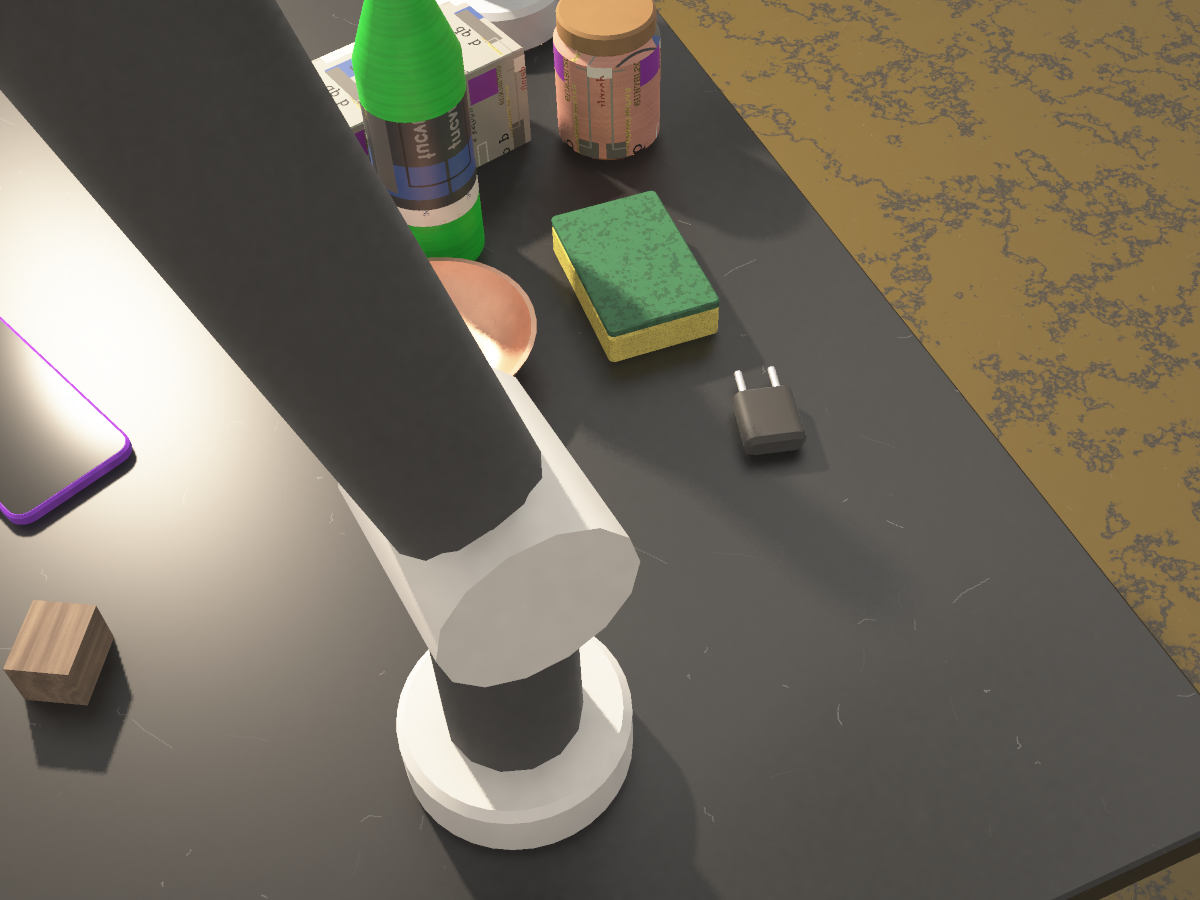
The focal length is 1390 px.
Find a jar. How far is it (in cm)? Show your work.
Pixel: (607, 76)
Endpoints: (555, 80), (659, 80)
Apparent size = 659 - 555 = 104 px
Physical size: about 6.5 cm
Distance = focal length * physical size / apparent size = 1390 * 6.5 / 104 = 86.9 cm
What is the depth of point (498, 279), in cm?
80.3
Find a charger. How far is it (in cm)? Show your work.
Pixel: (768, 417)
Endpoints: (736, 418), (795, 402)
Apparent size = sqrt((795 - 736)^2 + (418 - 402)^2) = 61 px
Physical size: about 3.3 cm
Distance = focal length * physical size / apparent size = 1390 * 3.3 / 61 = 75.2 cm
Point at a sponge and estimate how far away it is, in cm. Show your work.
Pixel: (634, 276)
Endpoints: (580, 302), (688, 247)
Apparent size = sqrt((688 - 580)^2 + (302 - 247)^2) = 121 px
Physical size: about 7.2 cm
Distance = focal length * physical size / apparent size = 1390 * 7.2 / 121 = 82.7 cm
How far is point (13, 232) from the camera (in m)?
0.881
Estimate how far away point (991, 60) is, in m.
2.006
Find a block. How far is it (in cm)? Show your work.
Pixel: (59, 652)
Endpoints: (40, 700), (77, 604)
Apparent size = sqrt((77 - 40)^2 + (700 - 604)^2) = 103 px
Physical size: about 4.8 cm
Distance = focal length * physical size / apparent size = 1390 * 4.8 / 103 = 64.8 cm
